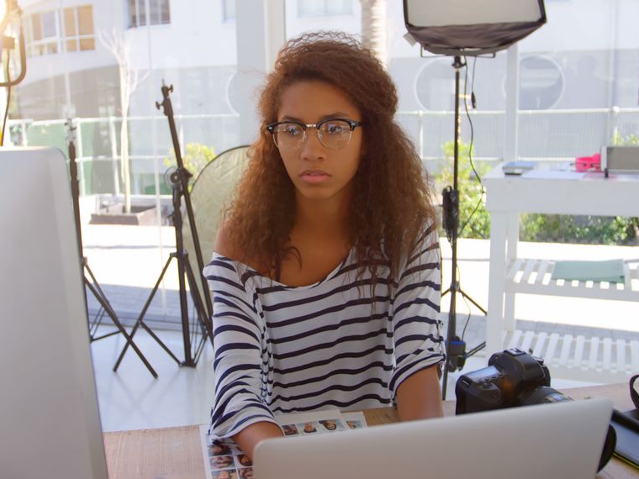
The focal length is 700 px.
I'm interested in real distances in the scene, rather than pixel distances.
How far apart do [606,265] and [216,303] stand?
7.06 feet

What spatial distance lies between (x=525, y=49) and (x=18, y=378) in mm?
3444

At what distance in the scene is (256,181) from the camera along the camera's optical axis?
147 centimetres

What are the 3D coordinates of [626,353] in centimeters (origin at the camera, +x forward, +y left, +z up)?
(319, -139, -52)

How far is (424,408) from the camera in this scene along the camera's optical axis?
122 centimetres

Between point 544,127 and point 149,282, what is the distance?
8.45 ft

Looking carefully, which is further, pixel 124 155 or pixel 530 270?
pixel 124 155

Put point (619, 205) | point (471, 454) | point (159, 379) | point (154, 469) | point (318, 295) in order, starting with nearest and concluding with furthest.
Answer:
point (471, 454) → point (154, 469) → point (318, 295) → point (619, 205) → point (159, 379)

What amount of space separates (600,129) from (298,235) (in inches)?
108

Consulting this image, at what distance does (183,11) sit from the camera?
149 inches

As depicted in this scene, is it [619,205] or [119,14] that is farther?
[119,14]

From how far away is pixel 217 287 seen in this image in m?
1.29

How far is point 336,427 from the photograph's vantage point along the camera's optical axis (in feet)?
3.54

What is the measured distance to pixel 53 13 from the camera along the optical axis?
12.9 feet

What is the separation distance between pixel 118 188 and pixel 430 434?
12.7 ft

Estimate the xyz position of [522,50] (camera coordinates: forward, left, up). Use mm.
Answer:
(3619, -1043, 970)

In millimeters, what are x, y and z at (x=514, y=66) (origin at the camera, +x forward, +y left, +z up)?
(3411, -943, 837)

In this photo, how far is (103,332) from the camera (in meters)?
4.06

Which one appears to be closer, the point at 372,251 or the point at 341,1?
the point at 372,251

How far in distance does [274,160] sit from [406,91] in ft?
8.43

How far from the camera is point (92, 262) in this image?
4.55 metres

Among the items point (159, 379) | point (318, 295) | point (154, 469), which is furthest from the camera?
point (159, 379)

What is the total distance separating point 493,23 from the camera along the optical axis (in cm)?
234
